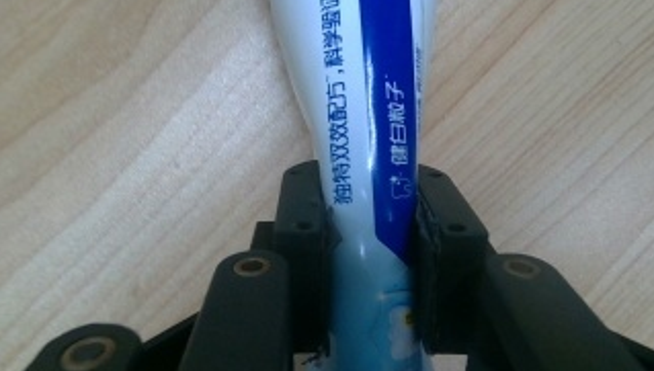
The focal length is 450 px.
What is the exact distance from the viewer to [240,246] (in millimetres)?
122

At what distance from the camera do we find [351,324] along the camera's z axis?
86 mm

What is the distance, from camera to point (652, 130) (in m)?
0.131

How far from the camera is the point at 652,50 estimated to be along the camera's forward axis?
13.1 centimetres

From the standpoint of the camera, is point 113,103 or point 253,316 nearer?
point 253,316

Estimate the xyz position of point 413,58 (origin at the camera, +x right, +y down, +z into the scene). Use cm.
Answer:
(1.7, -2.5, 8.8)

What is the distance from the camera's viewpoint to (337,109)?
88 mm

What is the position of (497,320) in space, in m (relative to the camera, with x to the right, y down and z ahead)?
(0.027, 0.021, 0.068)

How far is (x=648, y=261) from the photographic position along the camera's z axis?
130mm

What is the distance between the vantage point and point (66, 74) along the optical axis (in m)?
0.120

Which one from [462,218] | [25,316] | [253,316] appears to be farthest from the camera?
[25,316]

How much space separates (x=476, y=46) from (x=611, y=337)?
92mm

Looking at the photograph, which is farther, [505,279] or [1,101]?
[1,101]

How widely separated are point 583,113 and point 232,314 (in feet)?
0.385

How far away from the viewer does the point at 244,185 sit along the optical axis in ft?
0.402

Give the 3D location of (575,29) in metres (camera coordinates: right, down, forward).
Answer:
(0.072, -0.045, 0.129)

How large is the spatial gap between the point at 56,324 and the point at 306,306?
78mm

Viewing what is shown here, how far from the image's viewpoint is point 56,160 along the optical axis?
119mm

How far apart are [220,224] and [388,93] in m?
0.061

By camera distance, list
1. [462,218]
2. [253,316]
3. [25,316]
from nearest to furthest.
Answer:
[253,316], [462,218], [25,316]

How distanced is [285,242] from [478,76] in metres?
0.081

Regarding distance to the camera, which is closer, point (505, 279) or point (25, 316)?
point (505, 279)
